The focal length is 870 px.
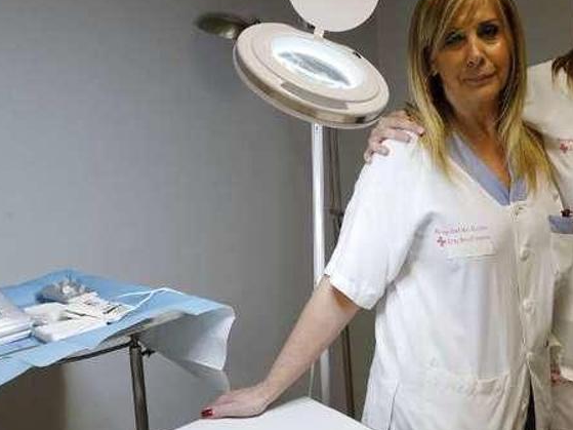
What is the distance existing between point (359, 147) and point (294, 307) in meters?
0.51

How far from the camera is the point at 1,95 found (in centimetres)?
181

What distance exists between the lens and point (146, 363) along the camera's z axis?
7.15ft

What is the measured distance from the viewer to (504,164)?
143cm

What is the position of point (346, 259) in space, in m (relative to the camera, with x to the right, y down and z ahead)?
(0.10, 0.07, 1.40)

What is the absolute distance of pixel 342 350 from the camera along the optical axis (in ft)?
7.97

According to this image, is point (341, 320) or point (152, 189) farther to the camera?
point (152, 189)

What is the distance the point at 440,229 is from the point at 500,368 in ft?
0.82

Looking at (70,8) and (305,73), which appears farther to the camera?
(70,8)

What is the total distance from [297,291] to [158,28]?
33.4 inches

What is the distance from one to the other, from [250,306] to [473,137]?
108 centimetres

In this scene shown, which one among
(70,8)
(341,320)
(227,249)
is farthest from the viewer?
(227,249)

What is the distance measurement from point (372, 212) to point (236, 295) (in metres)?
1.01

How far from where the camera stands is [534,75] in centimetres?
163

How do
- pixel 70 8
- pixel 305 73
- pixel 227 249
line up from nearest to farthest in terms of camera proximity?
pixel 305 73, pixel 70 8, pixel 227 249

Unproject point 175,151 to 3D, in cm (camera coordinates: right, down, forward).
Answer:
(-26, -15, 213)

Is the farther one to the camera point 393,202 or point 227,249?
point 227,249

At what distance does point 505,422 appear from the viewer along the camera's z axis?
1.38 m

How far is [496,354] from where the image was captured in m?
1.38

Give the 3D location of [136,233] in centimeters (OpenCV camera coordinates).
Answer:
(-34, 4, 207)

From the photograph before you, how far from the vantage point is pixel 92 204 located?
1.98m

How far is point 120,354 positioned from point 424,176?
3.35 feet

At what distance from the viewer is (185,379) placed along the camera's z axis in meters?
2.26
